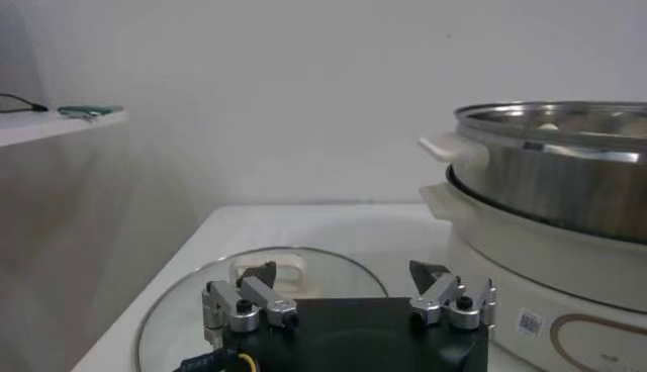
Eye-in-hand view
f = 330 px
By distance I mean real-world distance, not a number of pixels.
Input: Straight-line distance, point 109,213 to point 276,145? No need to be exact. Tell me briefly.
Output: Close to 0.42 m.
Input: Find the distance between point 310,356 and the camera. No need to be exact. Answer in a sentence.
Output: It's roughly 0.13 m from the lens.
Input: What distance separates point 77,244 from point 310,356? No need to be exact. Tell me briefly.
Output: Somewhere around 0.87 m.
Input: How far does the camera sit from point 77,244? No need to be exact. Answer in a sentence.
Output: It's roughly 0.77 m from the lens.
